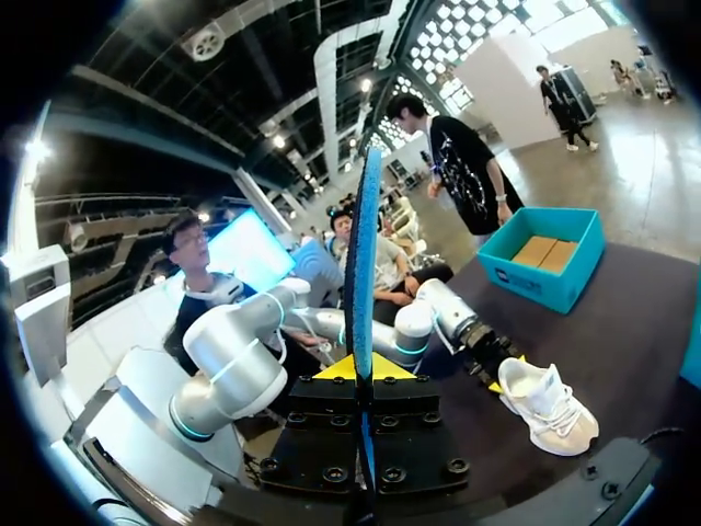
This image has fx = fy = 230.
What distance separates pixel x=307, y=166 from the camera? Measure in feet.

It's about 22.8 feet away.

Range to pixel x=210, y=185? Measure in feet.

Pixel x=210, y=185 sits about 16.5 feet away.

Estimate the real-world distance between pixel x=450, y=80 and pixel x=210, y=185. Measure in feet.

I'd say 23.6 feet.

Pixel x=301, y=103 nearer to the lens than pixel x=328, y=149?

Yes.

